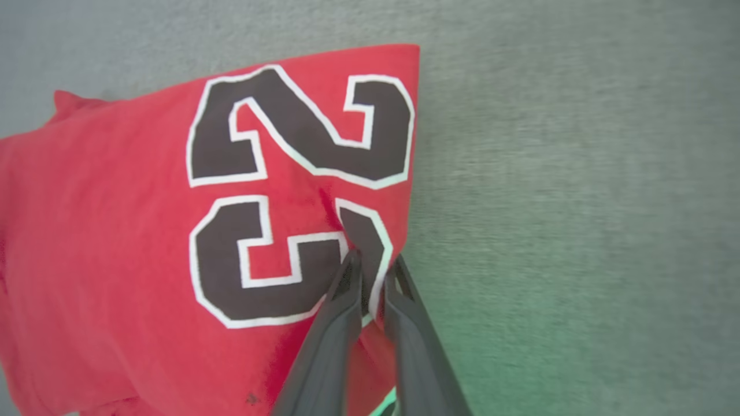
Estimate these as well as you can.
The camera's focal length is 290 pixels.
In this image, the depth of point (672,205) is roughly 106 mm.
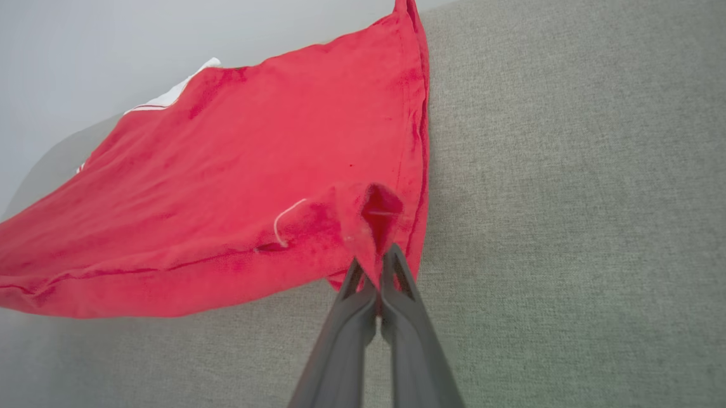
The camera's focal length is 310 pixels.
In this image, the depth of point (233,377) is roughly 205 mm.
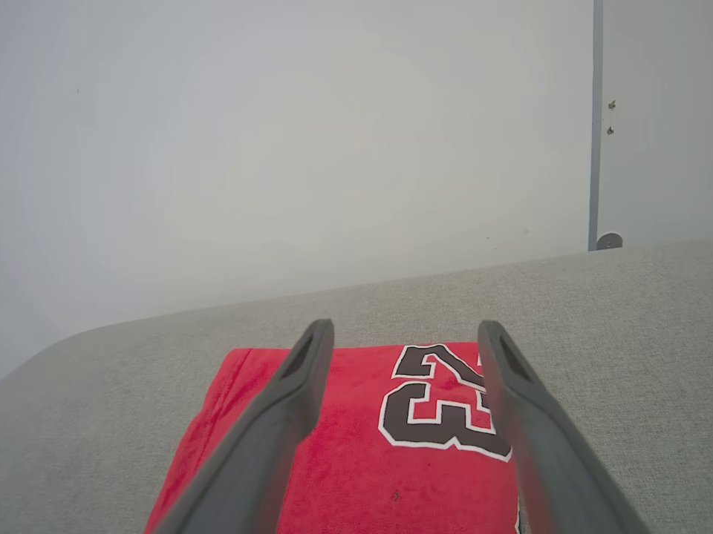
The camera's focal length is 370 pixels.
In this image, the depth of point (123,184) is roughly 733 mm.
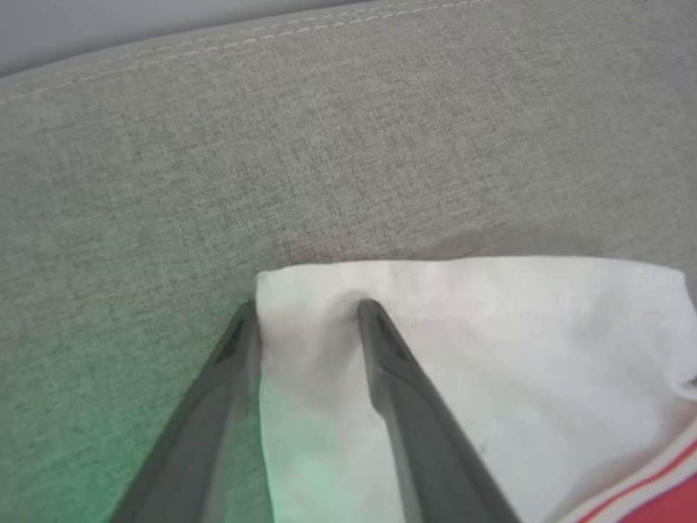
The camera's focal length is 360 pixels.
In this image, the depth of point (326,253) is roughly 110 mm.
